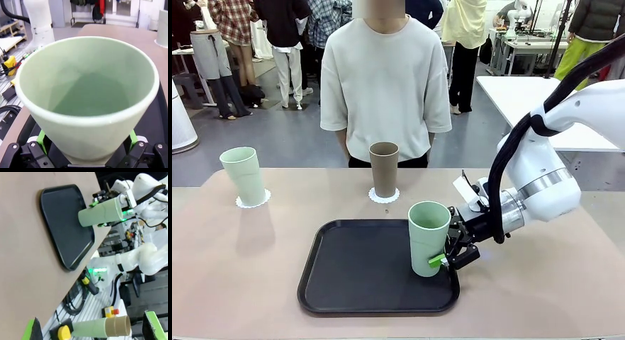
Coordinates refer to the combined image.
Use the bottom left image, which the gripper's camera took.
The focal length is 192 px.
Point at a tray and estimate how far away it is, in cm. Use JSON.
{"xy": [63, 224], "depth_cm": 61.7}
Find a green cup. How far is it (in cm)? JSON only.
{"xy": [101, 214], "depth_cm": 69.5}
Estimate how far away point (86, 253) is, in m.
0.704
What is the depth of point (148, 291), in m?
4.290
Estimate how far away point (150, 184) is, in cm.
79.8
